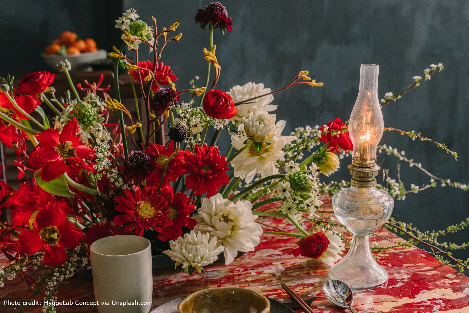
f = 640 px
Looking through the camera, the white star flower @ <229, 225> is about 42.0 inches away.
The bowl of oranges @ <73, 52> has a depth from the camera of 84.7 inches.
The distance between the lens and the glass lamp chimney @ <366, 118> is 42.8 inches.
